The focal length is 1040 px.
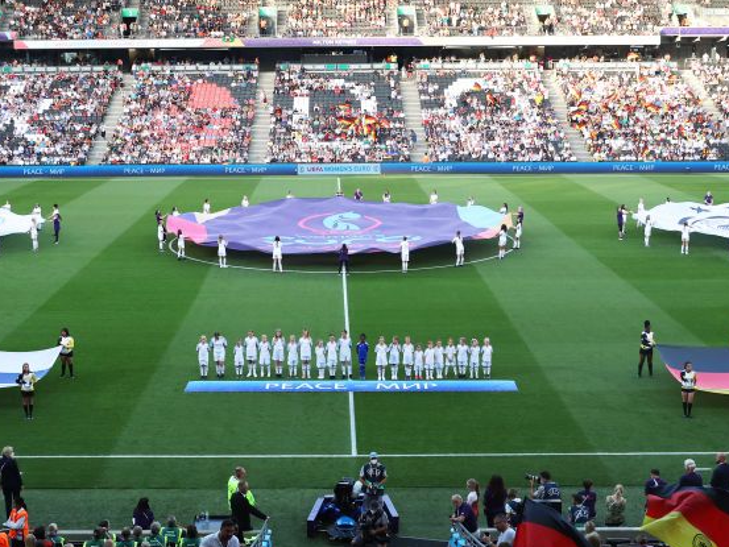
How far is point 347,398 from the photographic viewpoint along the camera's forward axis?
2366 cm

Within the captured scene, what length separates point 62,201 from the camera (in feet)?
168

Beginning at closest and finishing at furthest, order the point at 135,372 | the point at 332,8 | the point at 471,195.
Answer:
1. the point at 135,372
2. the point at 471,195
3. the point at 332,8

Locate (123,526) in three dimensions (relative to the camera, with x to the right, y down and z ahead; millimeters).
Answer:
(-4039, 4235, 17205)

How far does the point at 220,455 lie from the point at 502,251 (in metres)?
20.6

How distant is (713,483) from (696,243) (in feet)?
81.0

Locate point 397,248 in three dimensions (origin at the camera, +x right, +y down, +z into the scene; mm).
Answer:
(1142, -877, 36421)

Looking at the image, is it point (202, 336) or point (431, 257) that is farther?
point (431, 257)

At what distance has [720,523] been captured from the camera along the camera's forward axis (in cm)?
939

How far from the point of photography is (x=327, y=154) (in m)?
65.5

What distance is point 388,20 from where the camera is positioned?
7741cm

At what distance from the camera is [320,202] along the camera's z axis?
43.8 meters

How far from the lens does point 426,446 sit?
20718 mm

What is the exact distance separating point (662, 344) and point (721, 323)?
148 inches

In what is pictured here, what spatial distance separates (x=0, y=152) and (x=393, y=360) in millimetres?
46959

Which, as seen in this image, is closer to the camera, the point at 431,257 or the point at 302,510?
the point at 302,510

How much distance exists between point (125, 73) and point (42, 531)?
65.6 meters

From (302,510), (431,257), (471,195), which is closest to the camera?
(302,510)

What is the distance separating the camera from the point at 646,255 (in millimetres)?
37910

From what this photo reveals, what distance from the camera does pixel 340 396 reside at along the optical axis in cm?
2385

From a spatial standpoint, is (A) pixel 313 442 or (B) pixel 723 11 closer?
(A) pixel 313 442

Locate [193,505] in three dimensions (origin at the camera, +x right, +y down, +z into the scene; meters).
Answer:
(-2.99, 4.05, 17.98)

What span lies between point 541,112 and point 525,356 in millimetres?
45880
